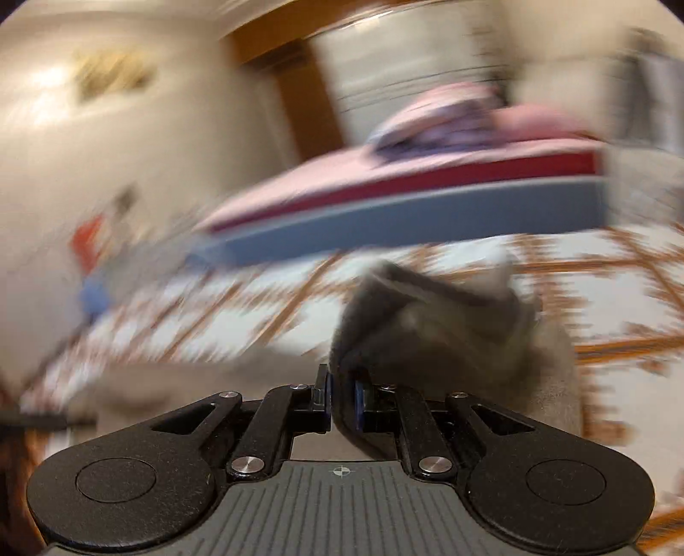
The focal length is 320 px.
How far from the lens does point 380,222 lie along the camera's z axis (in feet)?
3.727

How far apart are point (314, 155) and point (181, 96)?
2.041 metres

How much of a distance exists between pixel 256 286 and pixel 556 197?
0.993m

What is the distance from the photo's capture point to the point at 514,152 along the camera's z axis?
93.4 centimetres

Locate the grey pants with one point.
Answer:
(449, 329)

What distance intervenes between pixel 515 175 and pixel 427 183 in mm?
325

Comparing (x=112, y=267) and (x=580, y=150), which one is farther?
(x=112, y=267)

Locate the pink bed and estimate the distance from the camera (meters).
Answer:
(417, 165), 1.072 meters

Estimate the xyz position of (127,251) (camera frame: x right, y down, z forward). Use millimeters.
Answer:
(-1664, -344, 2050)

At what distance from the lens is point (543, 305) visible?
33.6cm

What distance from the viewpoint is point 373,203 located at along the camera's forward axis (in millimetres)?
1121

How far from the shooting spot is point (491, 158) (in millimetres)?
947

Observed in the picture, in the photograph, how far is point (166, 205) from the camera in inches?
101.49

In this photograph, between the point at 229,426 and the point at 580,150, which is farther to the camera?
the point at 580,150

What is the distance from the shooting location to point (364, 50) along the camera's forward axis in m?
2.975

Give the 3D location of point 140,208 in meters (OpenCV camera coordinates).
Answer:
(-1.764, -0.767, 2.313)

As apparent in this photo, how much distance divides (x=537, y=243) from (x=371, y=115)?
360.7 centimetres

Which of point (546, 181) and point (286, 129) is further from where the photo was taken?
point (286, 129)

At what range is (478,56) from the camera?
2582mm
